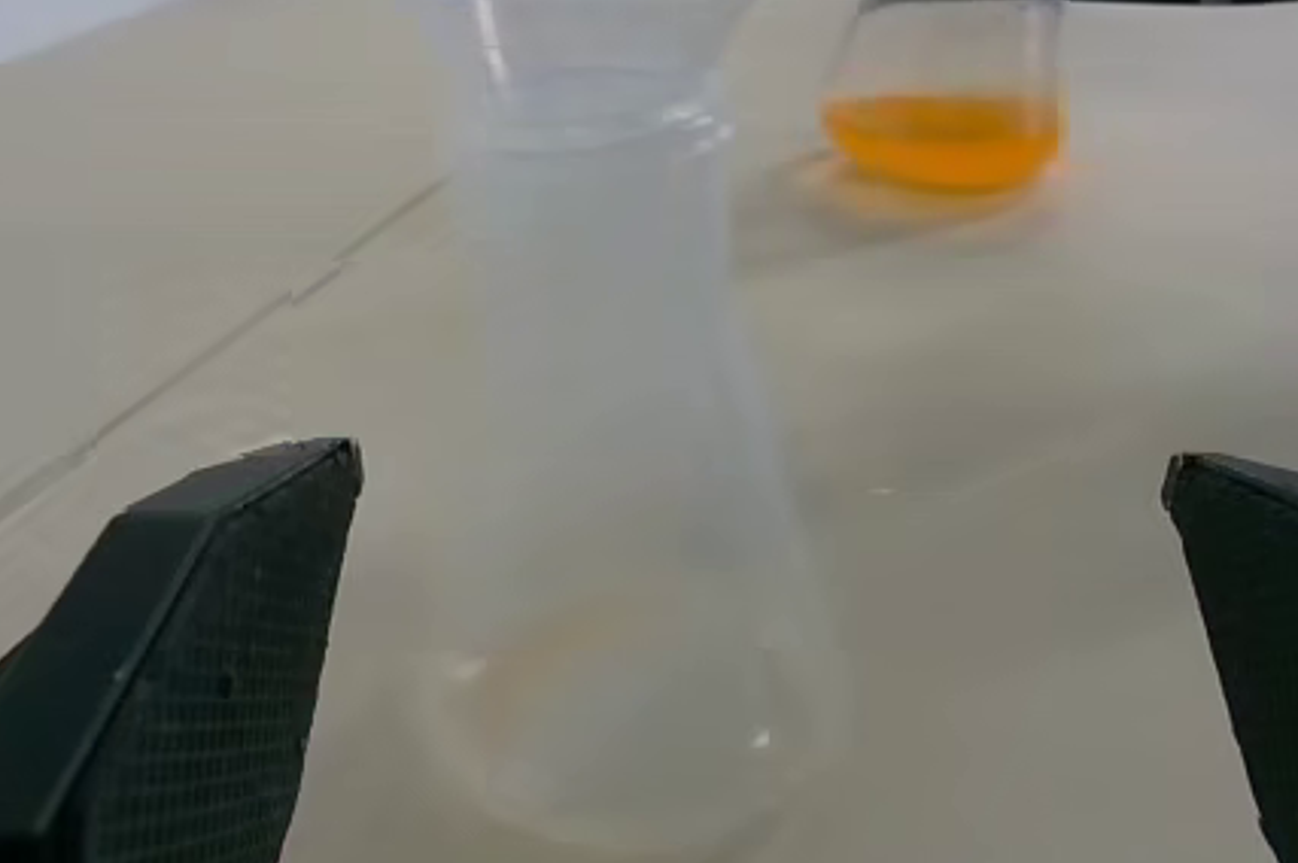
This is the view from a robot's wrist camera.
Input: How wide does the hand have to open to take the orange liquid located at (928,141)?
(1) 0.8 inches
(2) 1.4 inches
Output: 2
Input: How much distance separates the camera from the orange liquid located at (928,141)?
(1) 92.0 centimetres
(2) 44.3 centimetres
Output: 2
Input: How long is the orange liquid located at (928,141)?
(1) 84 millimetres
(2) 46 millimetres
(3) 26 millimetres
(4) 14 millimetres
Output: 1
